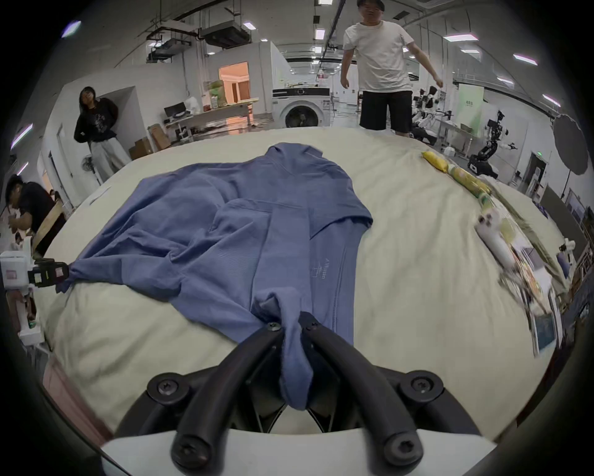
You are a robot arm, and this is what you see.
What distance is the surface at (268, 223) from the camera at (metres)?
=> It's roughly 0.226 m from the lens.
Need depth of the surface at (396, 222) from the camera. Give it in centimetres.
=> Maybe 25.0 cm.
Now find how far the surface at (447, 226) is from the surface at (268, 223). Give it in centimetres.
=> Estimated: 30.8 cm.
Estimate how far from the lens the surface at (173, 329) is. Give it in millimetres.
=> Roughly 145 mm from the viewpoint.
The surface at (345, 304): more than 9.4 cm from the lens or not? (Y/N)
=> Y
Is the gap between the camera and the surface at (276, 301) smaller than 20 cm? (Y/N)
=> Y
